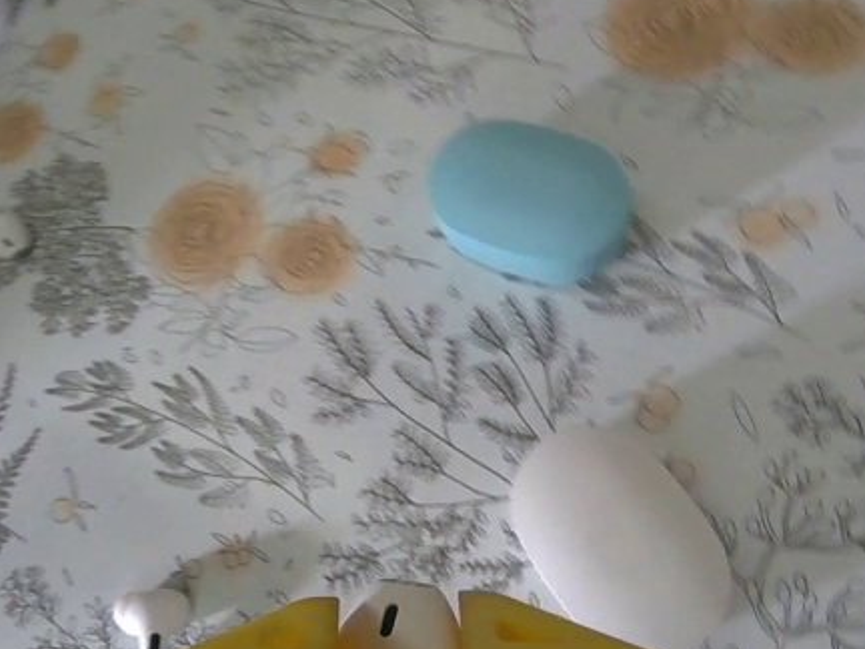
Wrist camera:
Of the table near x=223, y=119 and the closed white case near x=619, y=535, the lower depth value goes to the closed white case.
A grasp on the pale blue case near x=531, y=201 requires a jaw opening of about 0.060 m.
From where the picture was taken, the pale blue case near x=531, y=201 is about 0.218 m away.
